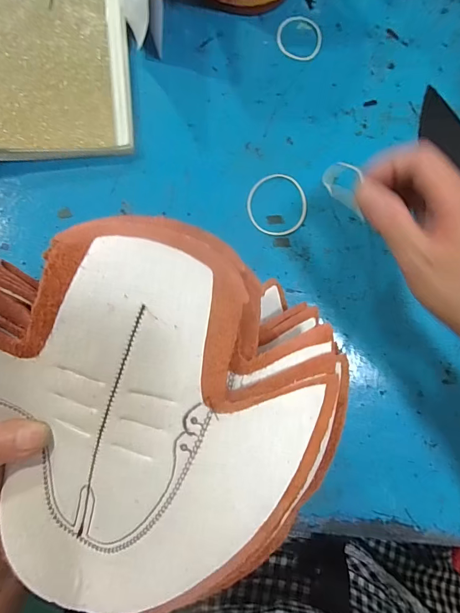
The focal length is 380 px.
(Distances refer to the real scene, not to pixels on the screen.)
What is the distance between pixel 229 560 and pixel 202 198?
257 millimetres

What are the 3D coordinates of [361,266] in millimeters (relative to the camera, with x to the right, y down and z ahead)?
(112, -34, 322)

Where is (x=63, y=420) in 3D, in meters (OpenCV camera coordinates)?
(-0.076, 0.052, 0.173)

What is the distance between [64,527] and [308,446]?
13.1 centimetres

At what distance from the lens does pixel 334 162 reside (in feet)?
1.070

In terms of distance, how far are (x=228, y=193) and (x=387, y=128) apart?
0.158m

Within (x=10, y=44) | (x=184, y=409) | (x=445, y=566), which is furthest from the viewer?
(x=445, y=566)

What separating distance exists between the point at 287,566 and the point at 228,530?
19.7 centimetres

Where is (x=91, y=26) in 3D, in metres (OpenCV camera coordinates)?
(-0.117, -0.236, 0.318)

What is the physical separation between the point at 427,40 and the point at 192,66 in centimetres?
22.5

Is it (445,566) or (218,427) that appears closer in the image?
(218,427)

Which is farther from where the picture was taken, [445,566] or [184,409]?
[445,566]

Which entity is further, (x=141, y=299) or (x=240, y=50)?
(x=240, y=50)

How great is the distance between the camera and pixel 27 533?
194mm

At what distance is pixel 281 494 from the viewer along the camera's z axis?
0.546 ft

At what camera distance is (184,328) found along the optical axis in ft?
0.560

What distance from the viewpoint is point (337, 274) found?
321 millimetres

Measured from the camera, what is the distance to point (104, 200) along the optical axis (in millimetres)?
312

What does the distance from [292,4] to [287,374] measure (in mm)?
353

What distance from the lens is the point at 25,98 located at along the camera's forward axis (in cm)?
29.8

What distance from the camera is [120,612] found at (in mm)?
183

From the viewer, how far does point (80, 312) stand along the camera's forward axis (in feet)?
0.530

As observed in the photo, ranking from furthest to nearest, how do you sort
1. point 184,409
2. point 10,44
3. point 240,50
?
point 240,50 → point 10,44 → point 184,409
